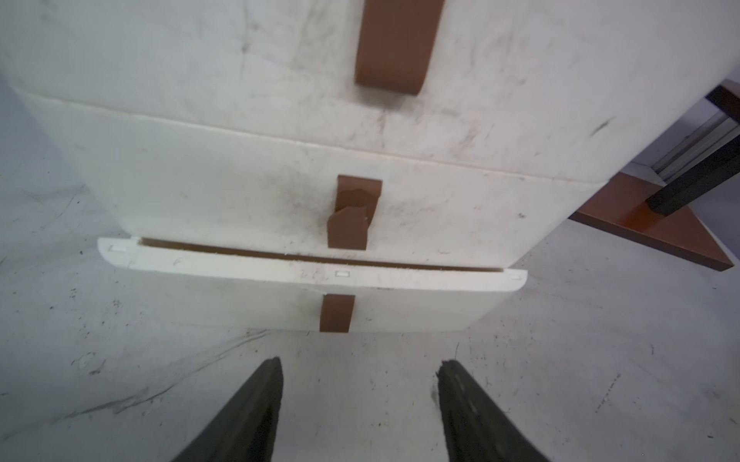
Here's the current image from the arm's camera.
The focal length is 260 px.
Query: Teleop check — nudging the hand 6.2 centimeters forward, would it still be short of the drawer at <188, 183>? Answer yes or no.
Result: No.
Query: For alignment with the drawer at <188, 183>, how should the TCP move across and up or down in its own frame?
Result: 7.5 centimeters to the left, 5.4 centimeters up.
